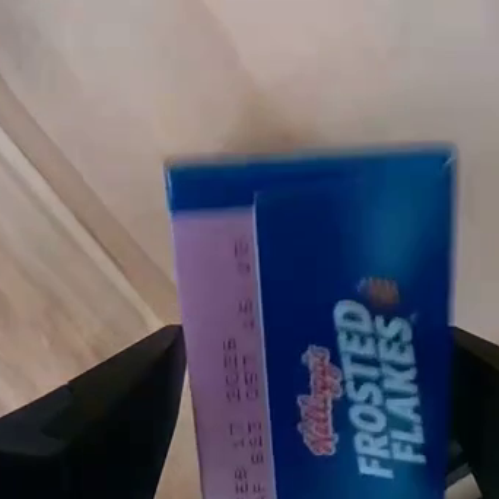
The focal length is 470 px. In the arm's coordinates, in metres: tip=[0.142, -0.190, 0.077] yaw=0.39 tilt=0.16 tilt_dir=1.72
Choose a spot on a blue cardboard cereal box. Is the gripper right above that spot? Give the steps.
Blue cardboard cereal box: pixel (314, 232)
Spot straight below the gripper: (316, 349)
Error right in the picture ≈ -0.005 m
Error up in the picture ≈ 0.031 m
Picture right, in the arm's axes = (cos(yaw), sin(yaw)) = (cos(0.39), sin(0.39)) = (0.925, 0.380)
Picture up, in the arm's axes = (-sin(yaw), cos(yaw)) = (-0.380, 0.925)
Move = error right · picture right + error up · picture up = -0.005 · (0.925, 0.380) + 0.031 · (-0.380, 0.925) = (-0.016, 0.027) m
Target = tip + move = (0.142, -0.190) + (-0.016, 0.027) = (0.126, -0.163) m
Length of the move = √((-0.016)² + 0.027²) = 0.031 m
Lined up (within 0.02 m)? 0.031 ≥ 0.02, so no
